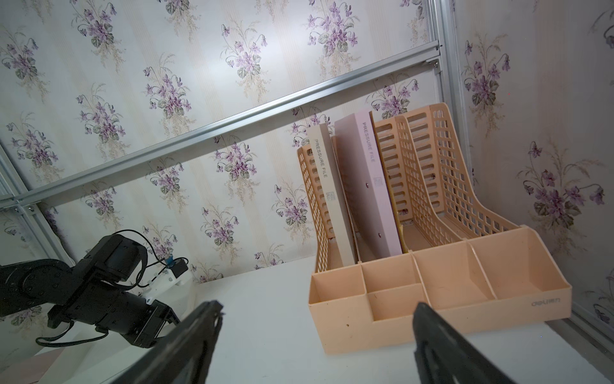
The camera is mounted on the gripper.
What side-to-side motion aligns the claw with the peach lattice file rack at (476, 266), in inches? right: 9.2 inches
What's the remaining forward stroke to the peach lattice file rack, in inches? 6.6 inches
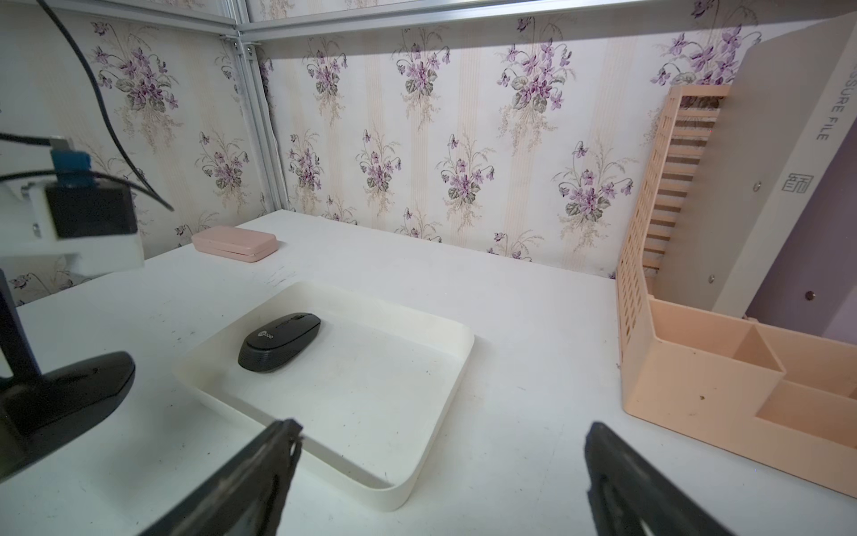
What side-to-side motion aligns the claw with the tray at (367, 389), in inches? left: 2.8 inches
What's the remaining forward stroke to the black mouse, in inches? 8.3 inches
